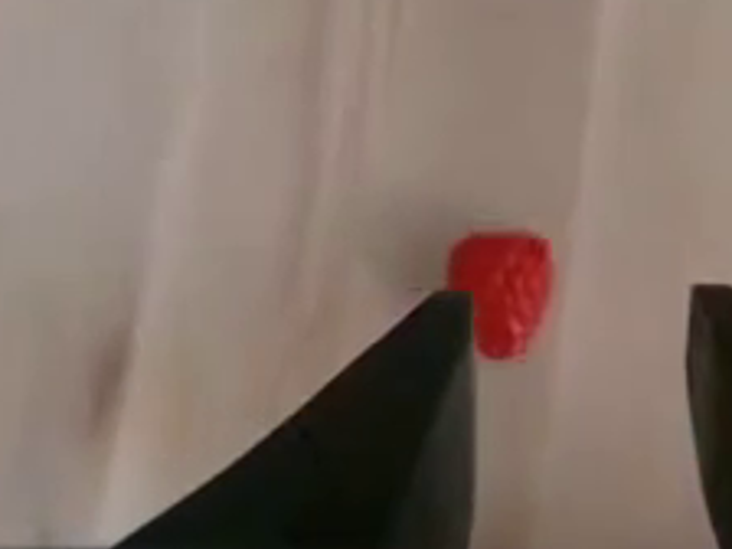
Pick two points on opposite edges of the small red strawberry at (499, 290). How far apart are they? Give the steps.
Physical size ≈ 2.8 cm
Edge pixels: (499, 233), (499, 361)
Apparent size = 361 - 233 = 128 px
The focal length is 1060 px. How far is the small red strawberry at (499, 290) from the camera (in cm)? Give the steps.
Depth = focal length × physical size / apparent size = 1060 × 2.8 / 128 = 23.2 cm
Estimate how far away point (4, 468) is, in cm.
21.6
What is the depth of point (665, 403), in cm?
24.3
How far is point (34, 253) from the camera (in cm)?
22.3
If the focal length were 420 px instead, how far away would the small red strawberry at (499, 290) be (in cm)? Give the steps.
Depth = focal length × physical size / apparent size = 420 × 2.8 / 128 = 9.2 cm
